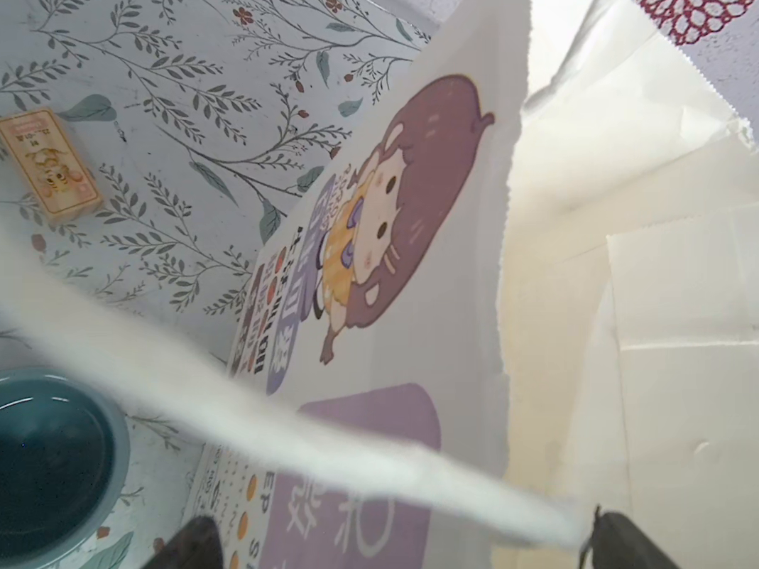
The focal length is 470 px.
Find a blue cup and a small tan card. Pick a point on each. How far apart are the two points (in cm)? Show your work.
Blue cup: at (6, 476), depth ≈ 23.5 cm
Small tan card: at (58, 177), depth ≈ 27.3 cm
Offset across the image ≈ 14.5 cm
Depth offset = 27.3 − 23.5 = 3.8 cm
Straight-line distance = √(offset across the image² + depth offset²) = √(14.5² + 3.8²) = 15.0 cm
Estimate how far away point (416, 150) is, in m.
0.136
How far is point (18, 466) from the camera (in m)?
0.238
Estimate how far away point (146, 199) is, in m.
0.308
